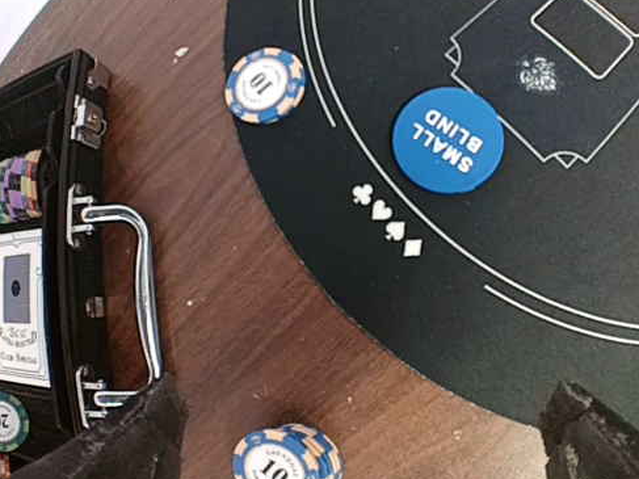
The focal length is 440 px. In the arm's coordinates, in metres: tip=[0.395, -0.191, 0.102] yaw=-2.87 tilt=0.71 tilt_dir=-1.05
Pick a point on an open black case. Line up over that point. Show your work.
Open black case: pixel (71, 289)
Going straight down, the gripper lands at: (406, 362)
Error right in the image ≈ -0.165 m
Error up in the image ≈ 0.023 m
Image right, in the arm's axes = (cos(yaw), sin(yaw)) = (cos(-2.87), sin(-2.87)) = (-0.963, -0.268)
Image up, in the arm's axes = (-sin(yaw), cos(yaw)) = (0.268, -0.963)
Move = error right × image right + error up × image up = -0.165 × (-0.963, -0.268) + 0.023 × (0.268, -0.963) = (0.165, 0.022) m
Goal = tip + move = (0.395, -0.191) + (0.165, 0.022) = (0.560, -0.169) m
Distance to move = √(0.165² + 0.022²) = 0.166 m
Lined up to begin with (within 0.02 m)? 0.166 ≥ 0.02, so no
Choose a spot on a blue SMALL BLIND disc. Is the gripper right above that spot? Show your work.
Blue SMALL BLIND disc: pixel (446, 139)
Going straight down, the gripper lands at: (406, 362)
Error right in the image ≈ 0.020 m
Error up in the image ≈ 0.094 m
Image right, in the arm's axes = (cos(yaw), sin(yaw)) = (cos(-2.87), sin(-2.87)) = (-0.963, -0.268)
Image up, in the arm's axes = (-sin(yaw), cos(yaw)) = (0.268, -0.963)
Move = error right × image right + error up × image up = 0.020 × (-0.963, -0.268) + 0.094 × (0.268, -0.963) = (0.006, -0.096) m
Goal = tip + move = (0.395, -0.191) + (0.006, -0.096) = (0.401, -0.287) m
Distance to move = √(0.006² + (-0.096)²) = 0.096 m
Lined up (within 0.02 m)? 0.096 ≥ 0.02, so no
